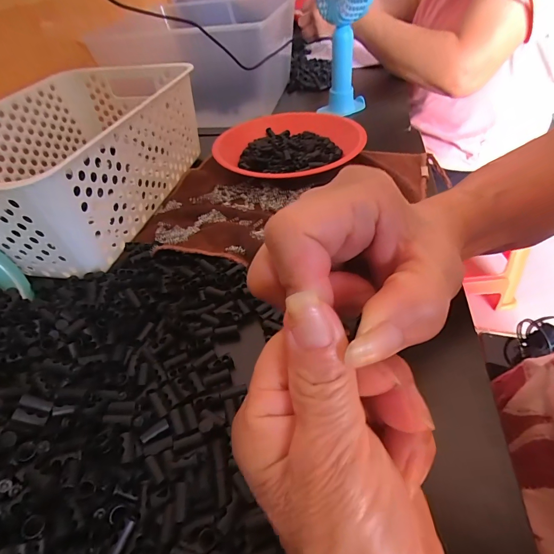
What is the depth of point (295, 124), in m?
0.444
